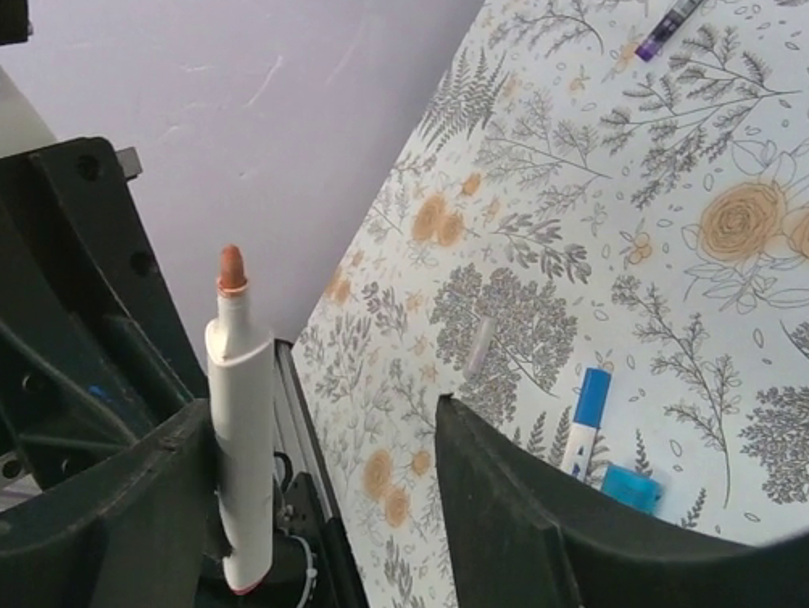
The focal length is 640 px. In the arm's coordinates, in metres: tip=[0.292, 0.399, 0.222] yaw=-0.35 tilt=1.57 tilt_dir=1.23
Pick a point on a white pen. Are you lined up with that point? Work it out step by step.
White pen: pixel (597, 379)
Going straight down, the gripper lands at: (800, 567)
Gap right in the picture ≈ -0.051 m
Gap up in the picture ≈ 0.109 m
Picture right, in the arm's axes = (cos(yaw), sin(yaw)) = (cos(-0.35), sin(-0.35)) = (0.939, -0.343)
Picture up, in the arm's axes = (-sin(yaw), cos(yaw)) = (0.343, 0.939)
Move = gap right × picture right + gap up × picture up = -0.051 × (0.939, -0.343) + 0.109 × (0.343, 0.939) = (-0.011, 0.120) m
New position = tip + move = (0.292, 0.399) + (-0.011, 0.120) = (0.281, 0.519) m
Distance to move = √((-0.011)² + 0.120²) = 0.121 m
Lined up (within 0.02 m)? 0.121 ≥ 0.02, so no
